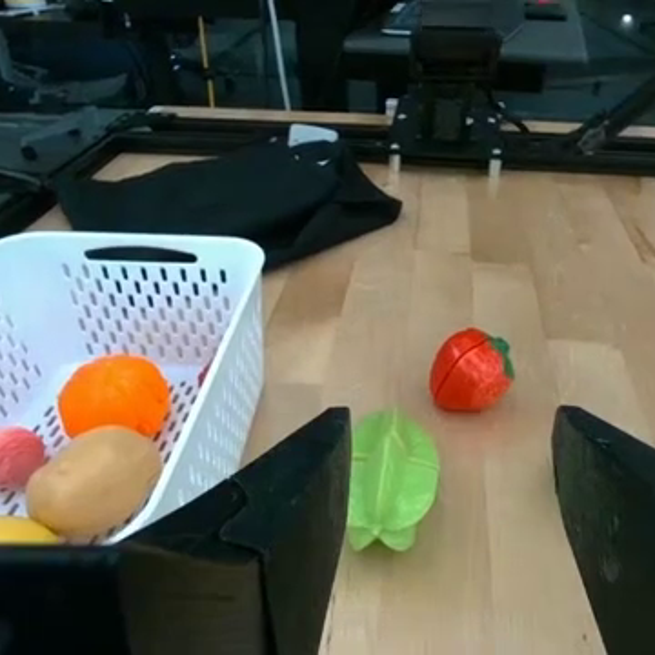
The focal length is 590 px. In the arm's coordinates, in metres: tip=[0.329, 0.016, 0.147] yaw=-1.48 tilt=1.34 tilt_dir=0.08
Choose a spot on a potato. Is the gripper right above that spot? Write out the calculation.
Potato: pixel (93, 477)
Spot straight below the gripper: below the image
Gap right in the image ~ -0.133 m
Gap up in the image ~ 0.087 m
Image right, in the arm's axes = (cos(yaw), sin(yaw)) = (cos(-1.48), sin(-1.48)) = (0.091, -0.996)
Image up, in the arm's axes = (-sin(yaw), cos(yaw)) = (0.996, 0.091)
Move = gap right * image right + gap up * image up = -0.133 * (0.091, -0.996) + 0.087 * (0.996, 0.091) = (0.075, 0.140) m
Target = tip + move = (0.329, 0.016) + (0.075, 0.140) = (0.404, 0.156) m
Distance to move = sqrt(0.075**2 + 0.140**2) = 0.159 m
Lined up (within 0.02 m)? 0.159 >= 0.02, so no
